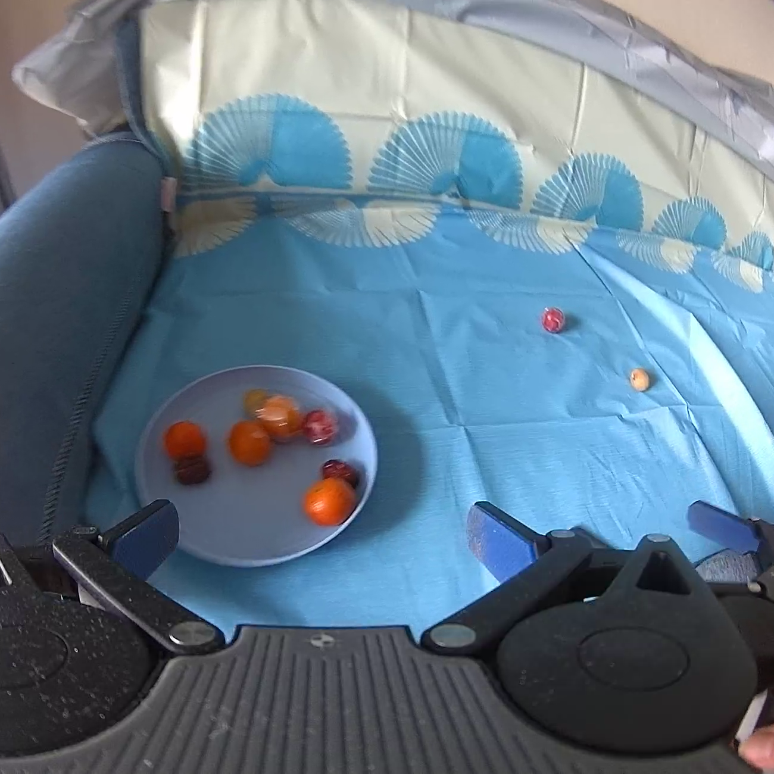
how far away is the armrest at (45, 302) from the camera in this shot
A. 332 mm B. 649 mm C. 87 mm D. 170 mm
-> A
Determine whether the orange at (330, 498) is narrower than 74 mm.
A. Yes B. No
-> A
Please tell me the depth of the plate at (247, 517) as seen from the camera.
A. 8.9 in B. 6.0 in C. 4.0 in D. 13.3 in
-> D
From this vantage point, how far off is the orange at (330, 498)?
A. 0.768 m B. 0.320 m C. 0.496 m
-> B
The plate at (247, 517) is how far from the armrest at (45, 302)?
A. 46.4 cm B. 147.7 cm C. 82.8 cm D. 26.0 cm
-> D
